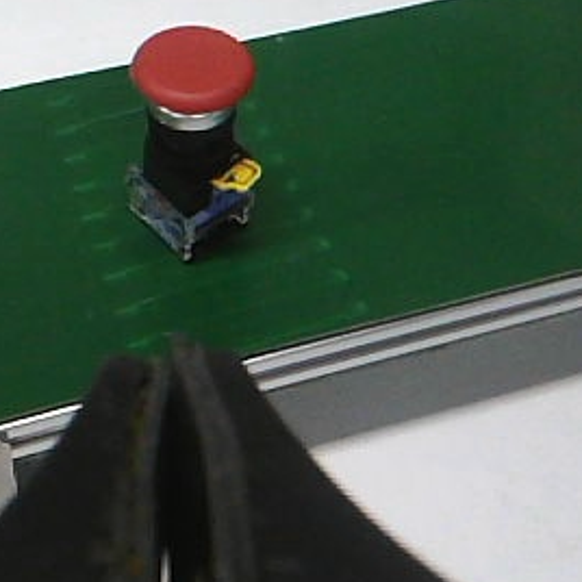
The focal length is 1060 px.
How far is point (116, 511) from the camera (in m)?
0.082
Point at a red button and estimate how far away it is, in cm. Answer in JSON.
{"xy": [192, 70], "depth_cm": 32.1}
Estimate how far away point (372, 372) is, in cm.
36.6
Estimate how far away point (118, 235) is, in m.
0.376
